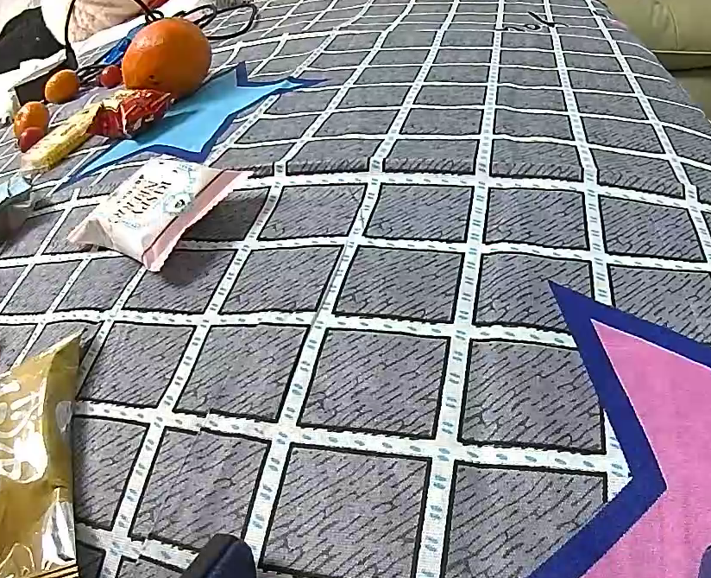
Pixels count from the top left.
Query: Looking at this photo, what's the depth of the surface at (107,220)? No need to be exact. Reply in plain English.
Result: Measured from the camera, the surface at (107,220) is 21 centimetres away.
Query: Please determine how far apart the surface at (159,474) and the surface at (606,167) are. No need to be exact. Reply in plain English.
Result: The surface at (606,167) lies at a distance from the surface at (159,474) of about 20 centimetres.
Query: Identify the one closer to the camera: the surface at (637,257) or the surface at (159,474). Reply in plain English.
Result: Comparing the surface at (637,257) and the surface at (159,474), the smaller distance from the camera belongs to the surface at (159,474).
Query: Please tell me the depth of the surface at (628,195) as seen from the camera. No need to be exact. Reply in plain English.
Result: The estimated depth of the surface at (628,195) from the camera is 19 centimetres.
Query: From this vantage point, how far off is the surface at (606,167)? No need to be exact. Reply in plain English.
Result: The distance between the lens and the surface at (606,167) is 20 centimetres.
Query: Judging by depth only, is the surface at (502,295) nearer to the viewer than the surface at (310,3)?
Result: Yes.
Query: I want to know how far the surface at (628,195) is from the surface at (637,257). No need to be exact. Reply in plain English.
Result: The direct distance between the surface at (628,195) and the surface at (637,257) works out to 4 centimetres.
